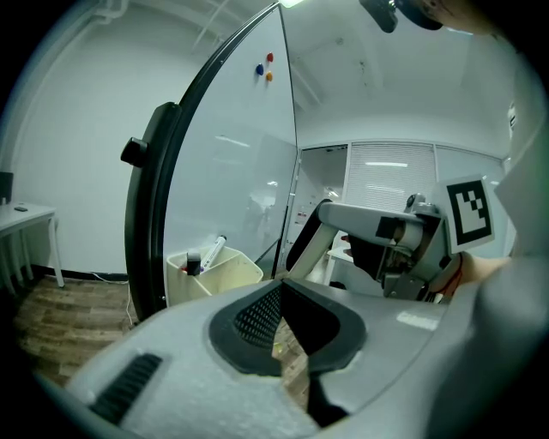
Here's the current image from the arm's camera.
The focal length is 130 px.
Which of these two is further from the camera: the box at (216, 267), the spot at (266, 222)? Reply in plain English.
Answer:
As for the box at (216, 267) and the spot at (266, 222), the farther away is the spot at (266, 222).
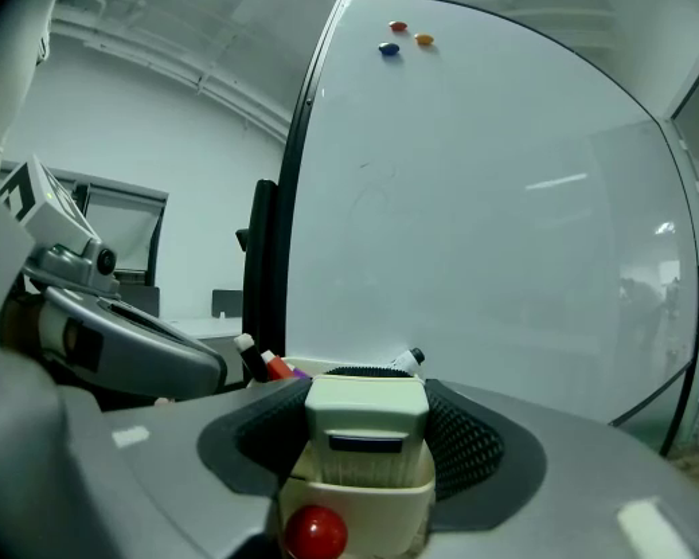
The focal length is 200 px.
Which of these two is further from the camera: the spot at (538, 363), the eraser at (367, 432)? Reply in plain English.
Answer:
As for the spot at (538, 363) and the eraser at (367, 432), the farther away is the spot at (538, 363).
